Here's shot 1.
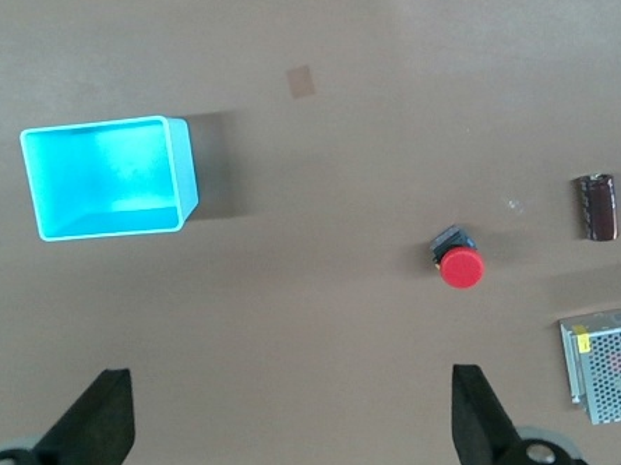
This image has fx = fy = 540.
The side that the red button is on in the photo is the right.
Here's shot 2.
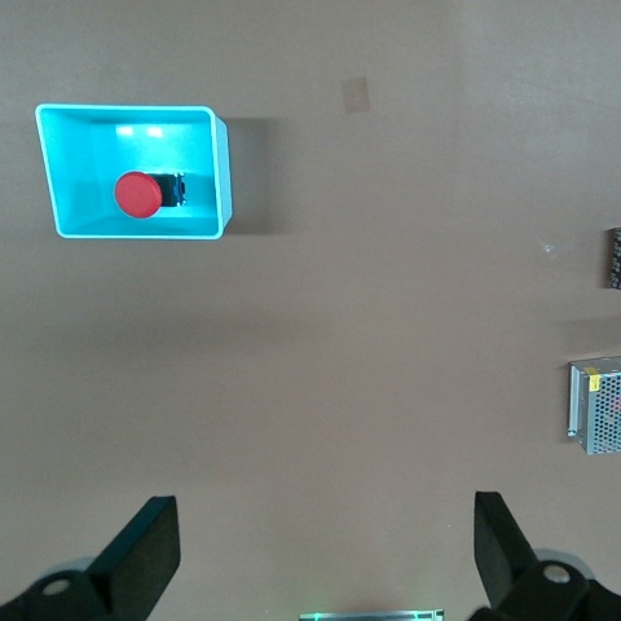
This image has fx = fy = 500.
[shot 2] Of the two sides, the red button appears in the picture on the left.
